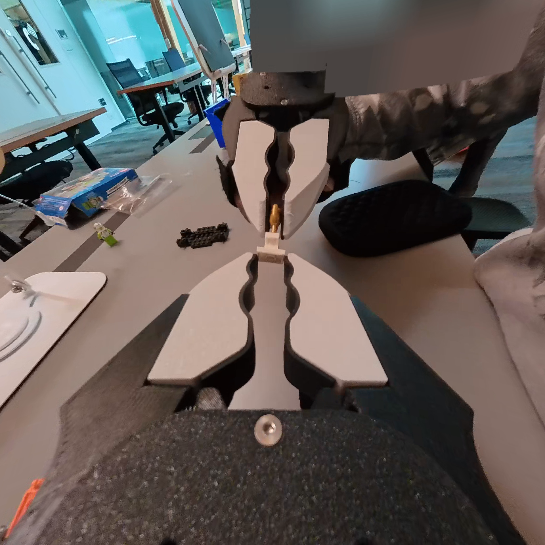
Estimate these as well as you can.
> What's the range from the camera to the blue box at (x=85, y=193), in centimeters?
48.4 centimeters.
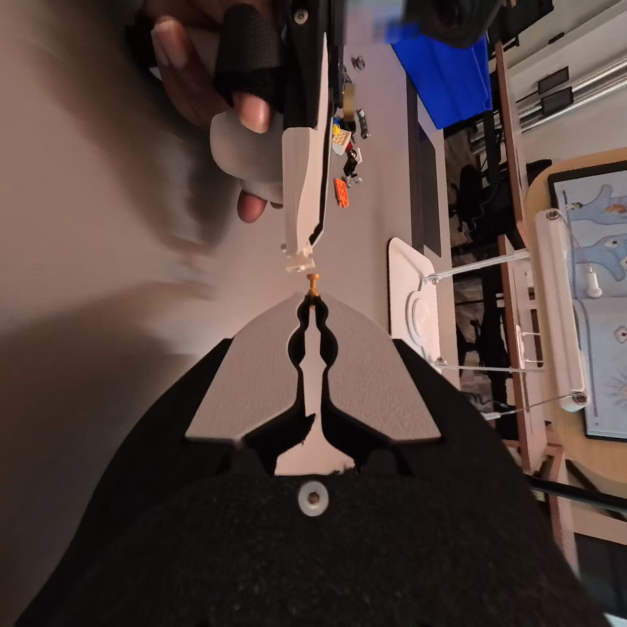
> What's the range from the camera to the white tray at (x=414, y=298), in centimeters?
39.6 centimeters.
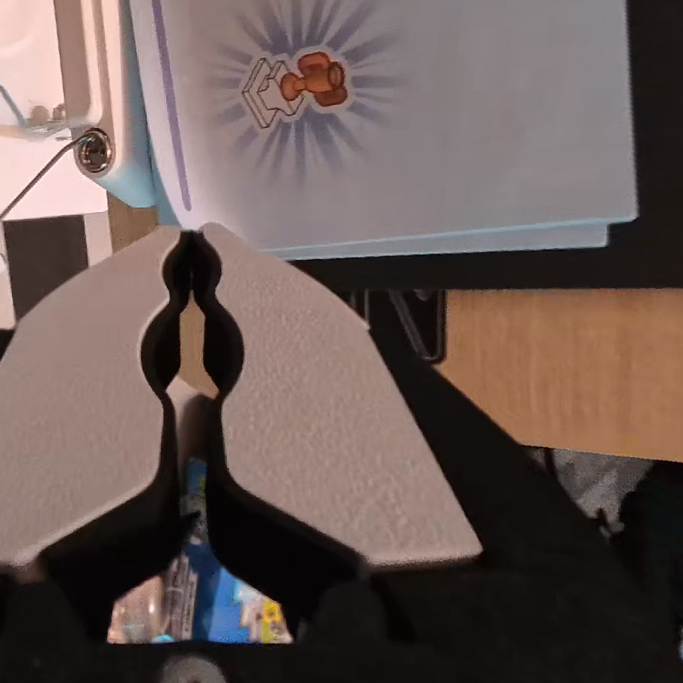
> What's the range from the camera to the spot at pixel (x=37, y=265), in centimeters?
29.5 centimeters.
